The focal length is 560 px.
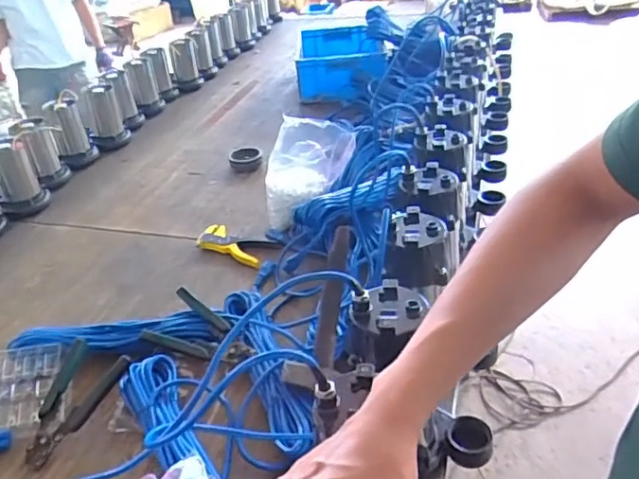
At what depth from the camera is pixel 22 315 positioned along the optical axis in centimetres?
103.2

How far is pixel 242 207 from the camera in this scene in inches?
49.79

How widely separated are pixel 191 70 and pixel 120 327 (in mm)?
1400

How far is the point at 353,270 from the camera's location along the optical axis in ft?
3.148

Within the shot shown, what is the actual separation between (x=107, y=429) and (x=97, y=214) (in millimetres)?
671

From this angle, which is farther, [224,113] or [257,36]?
[257,36]

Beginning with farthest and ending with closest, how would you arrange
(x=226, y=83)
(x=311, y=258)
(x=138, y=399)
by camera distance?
(x=226, y=83) > (x=311, y=258) > (x=138, y=399)

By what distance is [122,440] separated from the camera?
78.4 cm

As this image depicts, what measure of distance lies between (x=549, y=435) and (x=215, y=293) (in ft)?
3.786

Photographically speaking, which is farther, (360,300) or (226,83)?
(226,83)

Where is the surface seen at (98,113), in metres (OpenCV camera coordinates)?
(-0.651, -0.373, 1.620)

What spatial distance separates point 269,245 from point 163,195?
15.24 inches

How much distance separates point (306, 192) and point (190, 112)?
2.915ft

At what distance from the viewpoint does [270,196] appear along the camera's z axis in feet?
3.871

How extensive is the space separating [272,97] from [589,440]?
4.812ft

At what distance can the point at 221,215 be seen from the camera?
4.131 feet

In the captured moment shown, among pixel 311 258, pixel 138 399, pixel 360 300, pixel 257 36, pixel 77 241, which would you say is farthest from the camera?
pixel 257 36

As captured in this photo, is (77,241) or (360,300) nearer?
(360,300)

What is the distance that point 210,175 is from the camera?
57.51 inches

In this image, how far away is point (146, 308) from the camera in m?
1.065

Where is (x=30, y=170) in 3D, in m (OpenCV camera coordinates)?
(-0.721, -0.172, 1.364)

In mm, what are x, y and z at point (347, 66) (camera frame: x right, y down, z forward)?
(90, -554, 1792)

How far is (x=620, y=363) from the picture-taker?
1888mm
